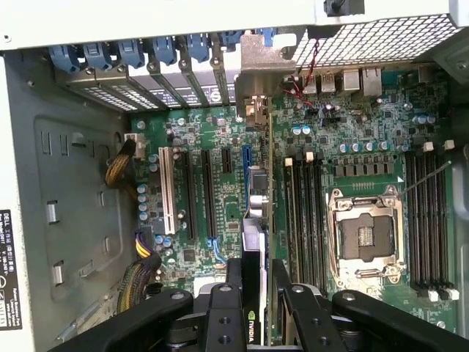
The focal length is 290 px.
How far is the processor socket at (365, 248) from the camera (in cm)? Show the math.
Physical span ≈ 8.2 cm
Edge pixels: (364, 197), (367, 277)
Apparent span = √((367 - 364)² + (277 - 197)²) = 80 px
Depth = focal length · physical span / apparent span = 290 · 8.2 / 80 = 29.7 cm
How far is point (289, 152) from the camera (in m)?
0.287
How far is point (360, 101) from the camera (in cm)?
28.4
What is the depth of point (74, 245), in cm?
19.6
